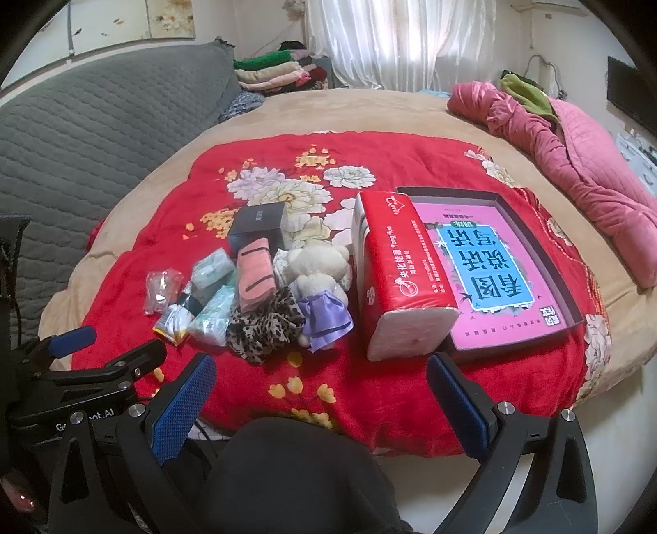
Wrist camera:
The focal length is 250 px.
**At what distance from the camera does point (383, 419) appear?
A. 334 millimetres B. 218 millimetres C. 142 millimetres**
B

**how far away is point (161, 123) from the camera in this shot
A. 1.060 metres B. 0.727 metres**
B

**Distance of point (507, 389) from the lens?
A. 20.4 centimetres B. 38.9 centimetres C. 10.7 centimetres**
A

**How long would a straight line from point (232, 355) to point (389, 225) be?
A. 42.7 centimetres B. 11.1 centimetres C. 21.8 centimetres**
C

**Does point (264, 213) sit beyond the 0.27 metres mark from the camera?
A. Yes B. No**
A

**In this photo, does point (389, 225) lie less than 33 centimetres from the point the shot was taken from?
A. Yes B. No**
A

